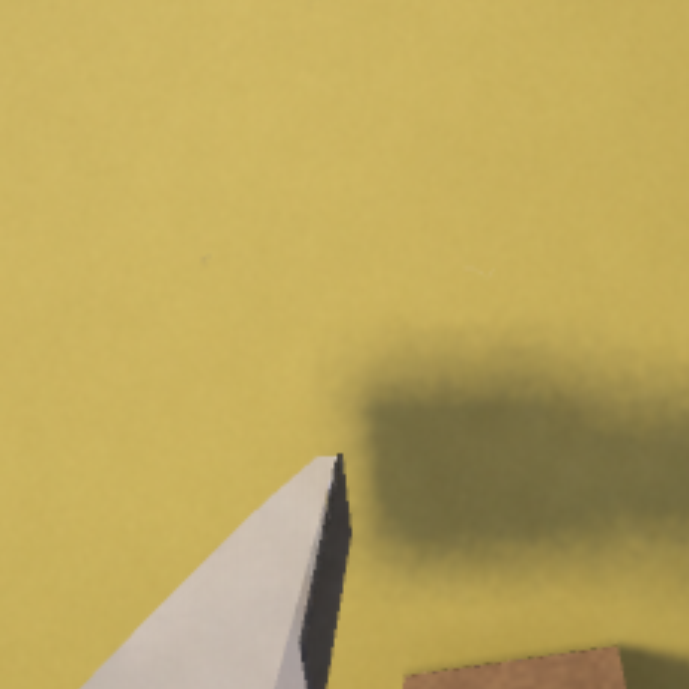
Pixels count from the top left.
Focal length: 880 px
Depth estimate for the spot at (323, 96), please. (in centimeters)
12.1
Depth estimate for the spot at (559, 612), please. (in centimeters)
16.9
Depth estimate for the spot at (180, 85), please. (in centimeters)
12.3
